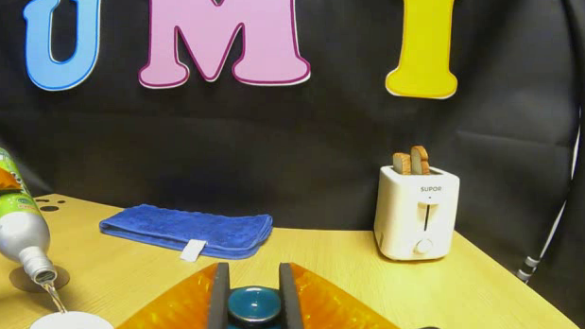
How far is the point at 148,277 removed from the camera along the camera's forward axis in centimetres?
45.0

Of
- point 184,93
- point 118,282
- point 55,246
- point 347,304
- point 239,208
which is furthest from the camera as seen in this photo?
point 239,208

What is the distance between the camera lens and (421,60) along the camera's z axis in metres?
0.57

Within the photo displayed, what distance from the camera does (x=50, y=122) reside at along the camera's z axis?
70.8 cm

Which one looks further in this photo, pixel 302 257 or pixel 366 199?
pixel 366 199

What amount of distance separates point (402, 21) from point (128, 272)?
77.6 centimetres

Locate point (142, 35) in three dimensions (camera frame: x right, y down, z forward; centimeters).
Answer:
(-36.9, -36.1, 62.8)

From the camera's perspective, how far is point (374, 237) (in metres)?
0.66

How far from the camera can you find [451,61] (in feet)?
1.82

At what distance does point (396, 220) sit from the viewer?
504 millimetres

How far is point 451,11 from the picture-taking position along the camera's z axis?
516 millimetres

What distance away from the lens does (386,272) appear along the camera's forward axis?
1.603 feet

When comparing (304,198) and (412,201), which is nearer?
(412,201)

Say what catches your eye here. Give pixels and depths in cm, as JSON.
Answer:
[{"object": "desk", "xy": [449, 315], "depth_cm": 32.6}, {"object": "teacup lid", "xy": [253, 319], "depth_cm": 10.1}]

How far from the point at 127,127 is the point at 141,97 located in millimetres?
99

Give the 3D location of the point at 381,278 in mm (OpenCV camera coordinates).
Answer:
(154, 220, 471)

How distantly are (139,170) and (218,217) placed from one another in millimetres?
258

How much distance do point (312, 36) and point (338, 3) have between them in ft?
0.35
